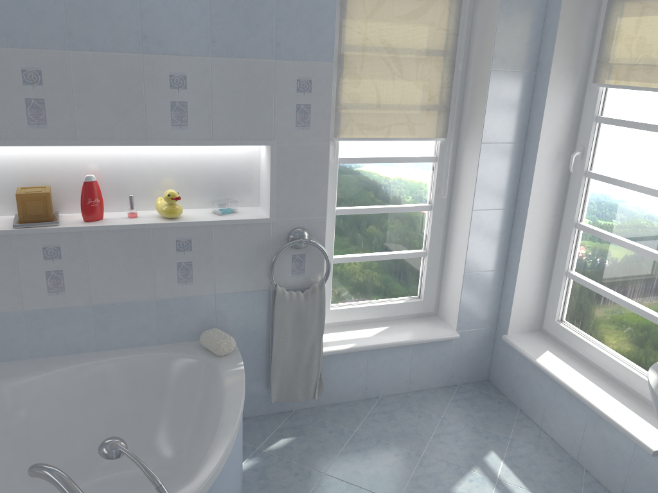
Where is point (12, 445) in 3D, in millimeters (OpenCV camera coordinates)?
(-1187, 748, 2138)

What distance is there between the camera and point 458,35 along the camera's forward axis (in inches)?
106

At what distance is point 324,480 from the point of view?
7.85 ft

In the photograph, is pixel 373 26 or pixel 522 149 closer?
pixel 373 26

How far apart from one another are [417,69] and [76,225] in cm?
165

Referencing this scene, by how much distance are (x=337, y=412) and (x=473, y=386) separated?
0.81 meters

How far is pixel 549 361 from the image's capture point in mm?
2772

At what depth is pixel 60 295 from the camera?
2307 mm

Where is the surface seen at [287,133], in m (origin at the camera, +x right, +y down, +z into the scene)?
(-0.17, -0.47, 2.40)

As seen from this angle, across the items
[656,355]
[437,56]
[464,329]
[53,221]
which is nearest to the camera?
[53,221]

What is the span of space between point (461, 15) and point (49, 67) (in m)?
1.80

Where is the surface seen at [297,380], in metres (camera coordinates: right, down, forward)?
(-0.15, 0.64, 2.72)

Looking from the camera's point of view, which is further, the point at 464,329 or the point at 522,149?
the point at 464,329

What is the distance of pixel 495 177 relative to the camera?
2.80 metres

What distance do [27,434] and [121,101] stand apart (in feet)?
4.30

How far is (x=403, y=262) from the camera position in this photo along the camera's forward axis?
3.03m

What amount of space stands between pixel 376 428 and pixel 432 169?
51.8 inches

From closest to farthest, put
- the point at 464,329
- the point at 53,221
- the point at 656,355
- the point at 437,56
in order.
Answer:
1. the point at 53,221
2. the point at 656,355
3. the point at 437,56
4. the point at 464,329

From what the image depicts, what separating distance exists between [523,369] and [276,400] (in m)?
1.26

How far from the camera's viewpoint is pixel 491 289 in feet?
9.90

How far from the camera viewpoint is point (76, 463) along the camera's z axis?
2.27 meters

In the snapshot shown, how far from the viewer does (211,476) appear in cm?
176

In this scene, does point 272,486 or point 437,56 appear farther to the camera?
point 437,56
